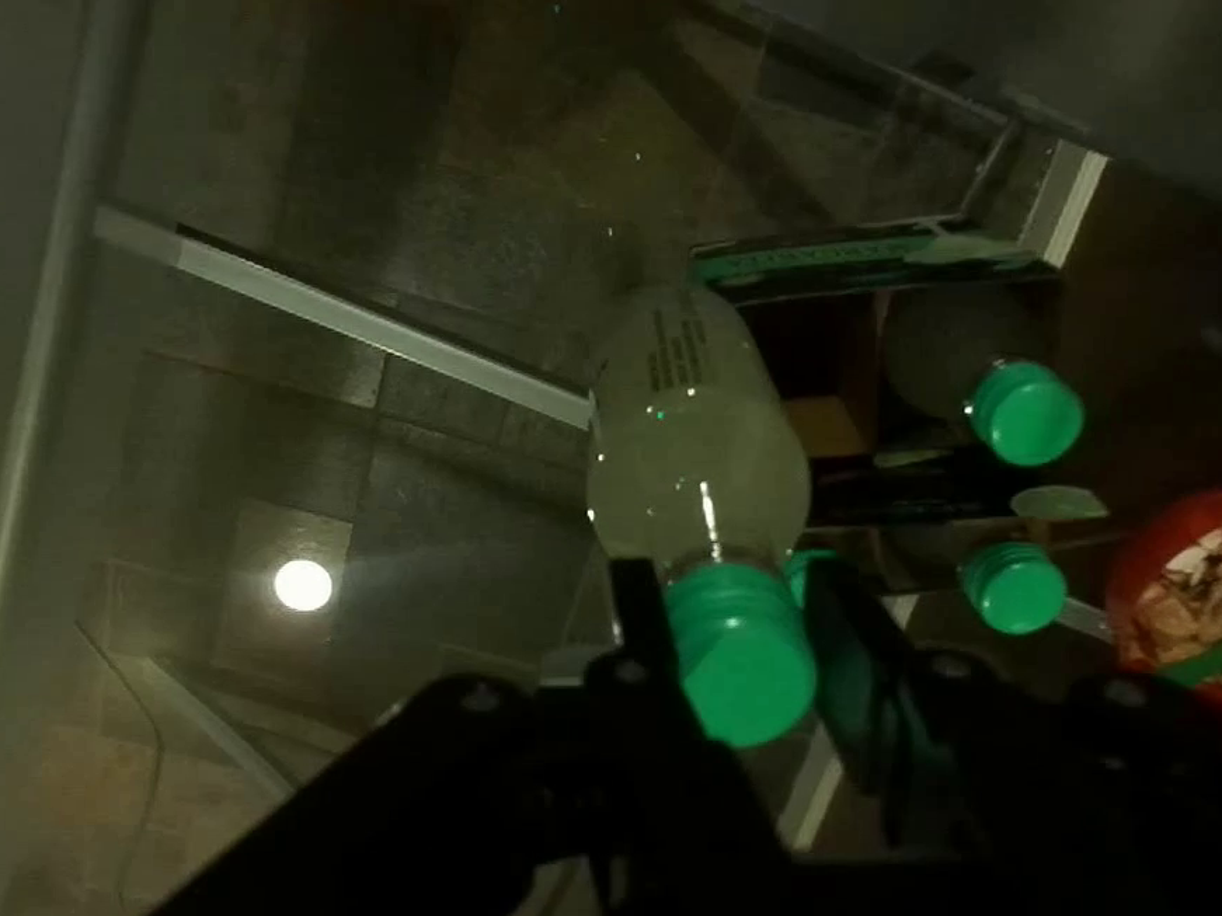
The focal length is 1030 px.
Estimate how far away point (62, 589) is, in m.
0.549
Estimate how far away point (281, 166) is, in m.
0.453
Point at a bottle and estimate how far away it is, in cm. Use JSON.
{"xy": [696, 460], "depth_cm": 21.3}
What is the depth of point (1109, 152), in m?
0.428
